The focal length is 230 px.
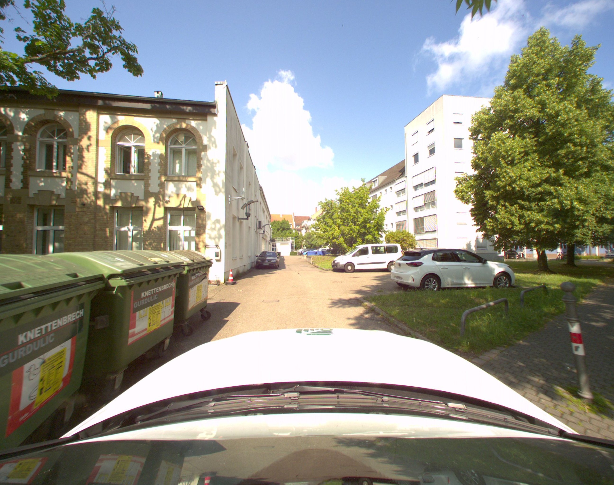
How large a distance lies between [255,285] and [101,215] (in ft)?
24.4

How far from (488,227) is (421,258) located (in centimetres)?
948

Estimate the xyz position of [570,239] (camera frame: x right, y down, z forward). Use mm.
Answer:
(13365, -100, 11869)

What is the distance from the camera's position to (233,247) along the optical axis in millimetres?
11528

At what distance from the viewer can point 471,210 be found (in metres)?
15.2

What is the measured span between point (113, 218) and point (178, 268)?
966 centimetres

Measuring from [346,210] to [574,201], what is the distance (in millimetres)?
15767

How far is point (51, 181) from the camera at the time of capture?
33.0 feet

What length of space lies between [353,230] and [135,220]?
18.3 m

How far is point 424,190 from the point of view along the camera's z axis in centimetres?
3131

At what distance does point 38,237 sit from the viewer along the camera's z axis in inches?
383

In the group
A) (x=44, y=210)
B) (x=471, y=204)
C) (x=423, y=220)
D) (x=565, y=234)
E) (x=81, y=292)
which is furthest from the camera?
(x=423, y=220)

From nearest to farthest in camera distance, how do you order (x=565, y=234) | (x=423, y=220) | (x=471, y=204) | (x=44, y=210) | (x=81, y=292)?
(x=81, y=292)
(x=44, y=210)
(x=565, y=234)
(x=471, y=204)
(x=423, y=220)

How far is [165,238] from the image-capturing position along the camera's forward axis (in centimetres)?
1030

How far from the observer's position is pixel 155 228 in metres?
10.3

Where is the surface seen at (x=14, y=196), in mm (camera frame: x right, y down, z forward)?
(-12524, -1852, 9693)

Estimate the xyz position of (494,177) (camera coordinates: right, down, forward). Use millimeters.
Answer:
(10333, -3524, 12960)

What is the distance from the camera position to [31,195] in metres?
9.75

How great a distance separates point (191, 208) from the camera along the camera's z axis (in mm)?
10469

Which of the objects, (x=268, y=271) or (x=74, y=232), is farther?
(x=268, y=271)

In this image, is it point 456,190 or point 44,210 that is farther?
point 456,190

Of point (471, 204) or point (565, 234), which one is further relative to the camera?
point (471, 204)

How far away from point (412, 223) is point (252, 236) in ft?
81.7
